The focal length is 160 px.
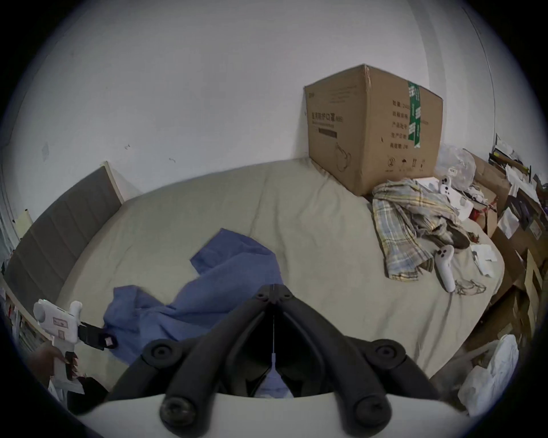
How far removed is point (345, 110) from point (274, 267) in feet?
2.030

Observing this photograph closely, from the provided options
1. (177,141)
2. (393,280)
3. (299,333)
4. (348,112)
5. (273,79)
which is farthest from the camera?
(177,141)

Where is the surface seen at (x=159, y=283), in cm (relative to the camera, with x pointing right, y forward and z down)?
(-30.0, 33.4, 16.8)

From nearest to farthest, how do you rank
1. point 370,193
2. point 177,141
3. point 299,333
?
point 299,333 → point 370,193 → point 177,141

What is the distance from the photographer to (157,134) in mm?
782

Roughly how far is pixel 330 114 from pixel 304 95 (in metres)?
0.355

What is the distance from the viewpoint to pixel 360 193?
0.571 meters

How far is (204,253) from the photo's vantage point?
0.409 metres

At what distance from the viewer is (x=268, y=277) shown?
0.327 m

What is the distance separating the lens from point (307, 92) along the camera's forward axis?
779 mm

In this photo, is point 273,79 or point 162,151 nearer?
point 273,79

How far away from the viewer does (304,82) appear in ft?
2.492

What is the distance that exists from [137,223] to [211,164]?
0.591m

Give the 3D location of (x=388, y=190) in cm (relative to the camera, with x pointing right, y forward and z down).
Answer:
(38.1, 44.8, -9.5)

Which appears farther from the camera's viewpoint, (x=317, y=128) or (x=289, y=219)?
(x=317, y=128)

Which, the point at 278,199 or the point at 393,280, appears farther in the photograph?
the point at 278,199

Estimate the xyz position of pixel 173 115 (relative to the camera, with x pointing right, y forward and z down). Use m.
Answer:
(-0.623, 0.744, -0.649)

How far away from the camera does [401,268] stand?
276mm

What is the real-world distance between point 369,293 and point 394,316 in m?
0.072

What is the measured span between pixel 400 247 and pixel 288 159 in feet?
2.887

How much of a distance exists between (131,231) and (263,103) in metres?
0.995

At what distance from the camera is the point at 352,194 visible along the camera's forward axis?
58.9cm

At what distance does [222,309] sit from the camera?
0.276 metres
